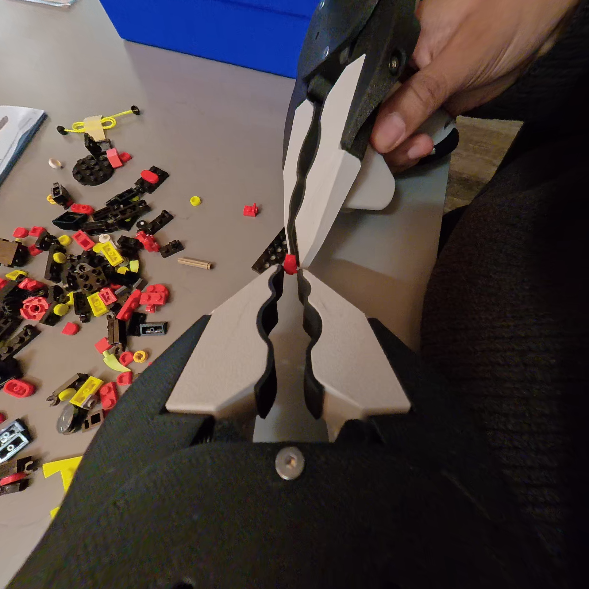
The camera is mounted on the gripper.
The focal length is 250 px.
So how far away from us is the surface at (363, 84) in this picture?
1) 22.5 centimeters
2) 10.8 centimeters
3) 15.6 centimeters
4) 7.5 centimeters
2
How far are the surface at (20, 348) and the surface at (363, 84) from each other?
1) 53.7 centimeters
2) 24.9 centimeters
2
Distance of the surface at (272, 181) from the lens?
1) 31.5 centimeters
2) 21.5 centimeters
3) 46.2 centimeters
2
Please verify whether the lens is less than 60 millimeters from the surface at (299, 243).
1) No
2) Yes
1
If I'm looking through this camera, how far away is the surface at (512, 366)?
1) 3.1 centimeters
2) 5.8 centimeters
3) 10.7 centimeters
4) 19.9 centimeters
3
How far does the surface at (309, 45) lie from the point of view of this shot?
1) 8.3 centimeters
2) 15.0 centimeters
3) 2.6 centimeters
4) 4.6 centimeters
2
